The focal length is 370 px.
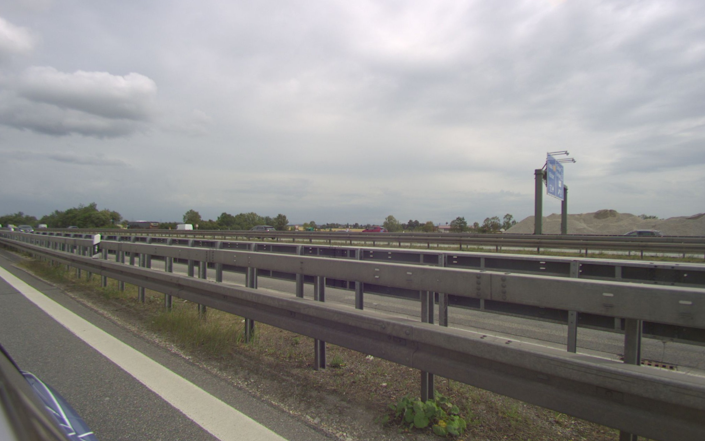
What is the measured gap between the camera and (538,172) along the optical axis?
117ft

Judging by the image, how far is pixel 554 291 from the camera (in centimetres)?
822

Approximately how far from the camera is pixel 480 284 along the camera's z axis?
9121 millimetres

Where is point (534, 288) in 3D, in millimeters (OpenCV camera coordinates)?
(4175, 1515, 8516)

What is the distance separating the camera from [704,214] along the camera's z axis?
61.8 metres

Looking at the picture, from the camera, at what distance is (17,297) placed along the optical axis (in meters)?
7.58

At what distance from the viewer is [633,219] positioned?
231ft

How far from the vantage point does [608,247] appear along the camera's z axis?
53.0ft

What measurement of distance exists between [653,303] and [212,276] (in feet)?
35.3

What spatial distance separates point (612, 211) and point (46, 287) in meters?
88.9

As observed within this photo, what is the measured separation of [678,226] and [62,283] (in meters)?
79.5

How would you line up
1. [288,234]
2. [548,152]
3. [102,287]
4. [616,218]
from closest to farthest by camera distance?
[102,287]
[288,234]
[548,152]
[616,218]

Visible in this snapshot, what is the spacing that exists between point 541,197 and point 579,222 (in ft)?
162

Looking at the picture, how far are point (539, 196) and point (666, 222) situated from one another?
45.3 metres

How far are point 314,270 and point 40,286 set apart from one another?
23.4 ft

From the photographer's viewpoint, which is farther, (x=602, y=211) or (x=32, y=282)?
(x=602, y=211)

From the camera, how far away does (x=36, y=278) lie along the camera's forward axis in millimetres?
10581

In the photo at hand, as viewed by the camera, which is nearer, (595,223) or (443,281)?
(443,281)

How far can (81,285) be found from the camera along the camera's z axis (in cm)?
925

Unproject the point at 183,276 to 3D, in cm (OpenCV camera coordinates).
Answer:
(-486, 156, 1047)

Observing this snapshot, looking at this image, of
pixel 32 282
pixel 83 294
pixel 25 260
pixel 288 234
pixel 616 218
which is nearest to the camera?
pixel 83 294

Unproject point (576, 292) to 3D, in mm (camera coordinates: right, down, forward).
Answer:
(4824, 1518, 8000)

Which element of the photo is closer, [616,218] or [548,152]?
[548,152]
